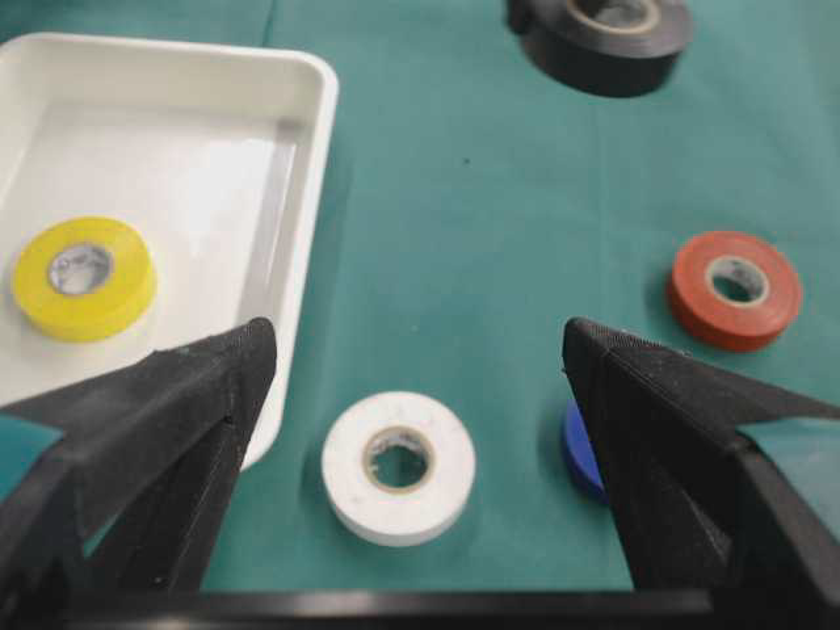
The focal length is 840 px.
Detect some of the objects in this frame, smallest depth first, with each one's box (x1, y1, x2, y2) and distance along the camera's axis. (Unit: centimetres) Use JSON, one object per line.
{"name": "white tape roll", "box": [322, 391, 475, 546], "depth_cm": 40.2}
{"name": "yellow tape roll", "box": [12, 217, 156, 341], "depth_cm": 47.5}
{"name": "red tape roll", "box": [668, 231, 803, 352], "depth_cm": 49.5}
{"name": "white plastic tray", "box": [0, 34, 337, 466], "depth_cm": 54.3}

